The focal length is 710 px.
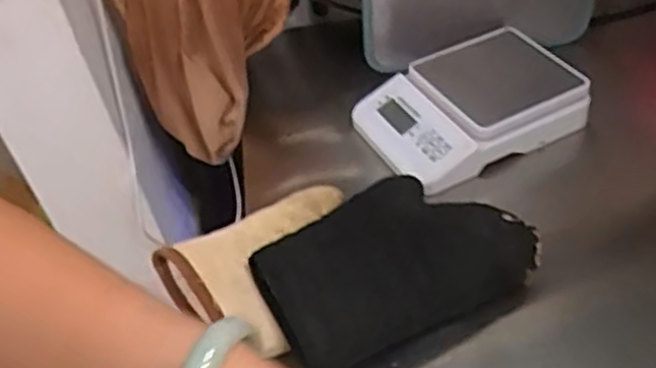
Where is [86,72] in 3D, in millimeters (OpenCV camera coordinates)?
(-236, -111, 751)

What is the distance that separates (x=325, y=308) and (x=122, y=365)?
269 millimetres

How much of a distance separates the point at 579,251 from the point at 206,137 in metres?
0.62

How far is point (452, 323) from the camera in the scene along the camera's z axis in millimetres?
568

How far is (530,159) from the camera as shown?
28.39 inches

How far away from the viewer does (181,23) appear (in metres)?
0.80

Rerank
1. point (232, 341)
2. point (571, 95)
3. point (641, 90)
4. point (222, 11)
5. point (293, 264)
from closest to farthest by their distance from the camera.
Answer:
point (232, 341) → point (293, 264) → point (571, 95) → point (222, 11) → point (641, 90)

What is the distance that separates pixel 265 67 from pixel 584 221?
55.2 cm

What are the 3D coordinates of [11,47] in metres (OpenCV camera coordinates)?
(-0.294, -0.130, 0.723)

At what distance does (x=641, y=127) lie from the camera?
3.029 feet

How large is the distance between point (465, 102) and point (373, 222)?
0.19 meters

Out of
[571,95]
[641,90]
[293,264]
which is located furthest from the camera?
[641,90]

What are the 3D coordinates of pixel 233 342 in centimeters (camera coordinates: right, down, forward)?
(-3.9, 6.7, 31.1)

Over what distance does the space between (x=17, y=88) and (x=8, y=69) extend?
20 millimetres

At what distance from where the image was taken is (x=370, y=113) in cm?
77.2

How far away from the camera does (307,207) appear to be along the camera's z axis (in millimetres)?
655

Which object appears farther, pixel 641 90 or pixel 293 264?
pixel 641 90

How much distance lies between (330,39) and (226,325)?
756 millimetres

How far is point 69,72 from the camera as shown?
0.74 meters

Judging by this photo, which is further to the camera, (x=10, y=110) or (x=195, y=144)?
(x=195, y=144)

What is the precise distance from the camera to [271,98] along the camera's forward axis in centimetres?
113.8

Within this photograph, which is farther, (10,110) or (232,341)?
(10,110)

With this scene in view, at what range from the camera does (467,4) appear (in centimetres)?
83.9
